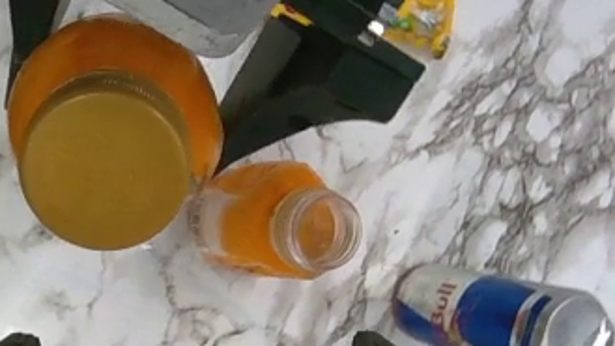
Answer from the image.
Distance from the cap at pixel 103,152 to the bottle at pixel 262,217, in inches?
approximately 7.5 inches

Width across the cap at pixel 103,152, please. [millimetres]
approximately 38 millimetres

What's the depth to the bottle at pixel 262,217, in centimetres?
approximately 35.0 centimetres

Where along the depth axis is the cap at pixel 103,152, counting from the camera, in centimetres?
approximately 16.6 centimetres

